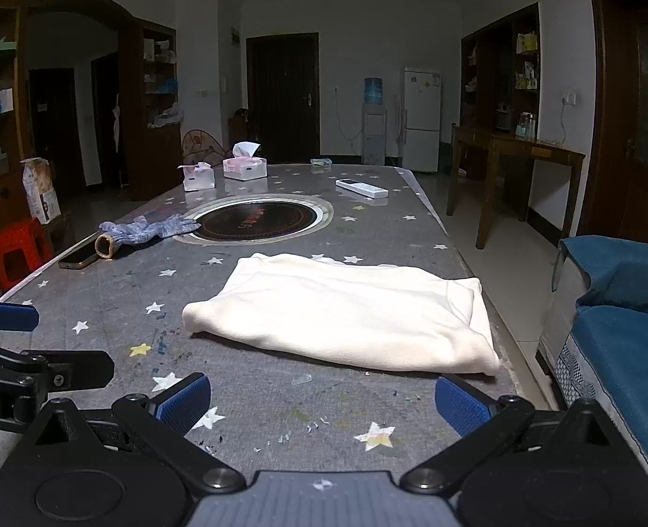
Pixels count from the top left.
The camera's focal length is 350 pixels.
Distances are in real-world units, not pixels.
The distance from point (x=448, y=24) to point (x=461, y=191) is 265.9 centimetres.
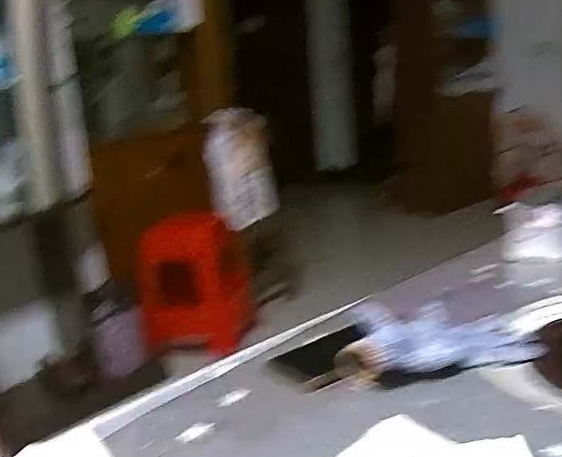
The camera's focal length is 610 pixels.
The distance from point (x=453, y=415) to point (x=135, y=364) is 173.2 centimetres.
